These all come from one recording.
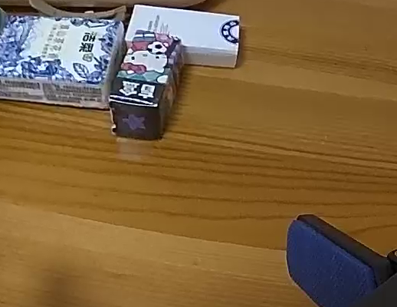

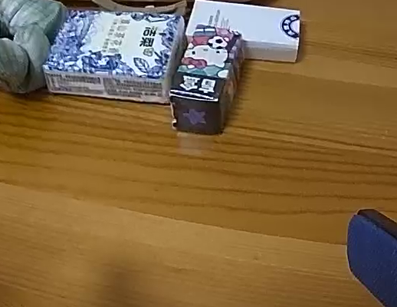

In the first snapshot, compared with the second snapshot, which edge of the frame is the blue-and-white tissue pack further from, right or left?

right

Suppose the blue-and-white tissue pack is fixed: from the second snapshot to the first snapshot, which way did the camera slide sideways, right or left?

right

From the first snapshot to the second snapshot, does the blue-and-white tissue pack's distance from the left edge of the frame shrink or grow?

grow

